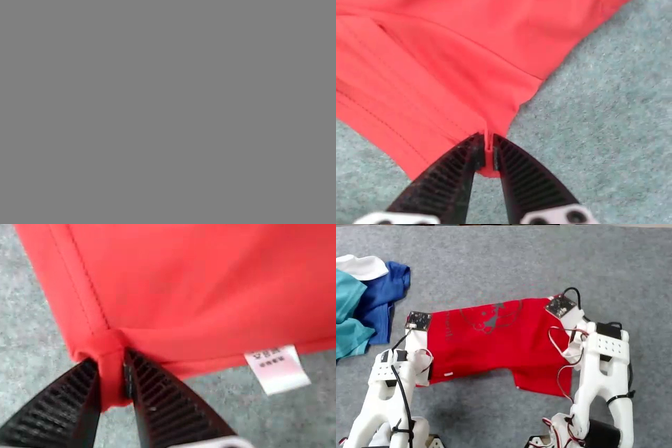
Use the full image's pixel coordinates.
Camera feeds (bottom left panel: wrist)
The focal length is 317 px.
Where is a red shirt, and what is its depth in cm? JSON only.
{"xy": [195, 243], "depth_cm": 11.9}
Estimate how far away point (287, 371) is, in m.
0.12
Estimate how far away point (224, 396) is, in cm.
13.9
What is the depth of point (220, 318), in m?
0.12
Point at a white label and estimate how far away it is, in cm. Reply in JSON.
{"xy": [276, 368], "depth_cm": 12.1}
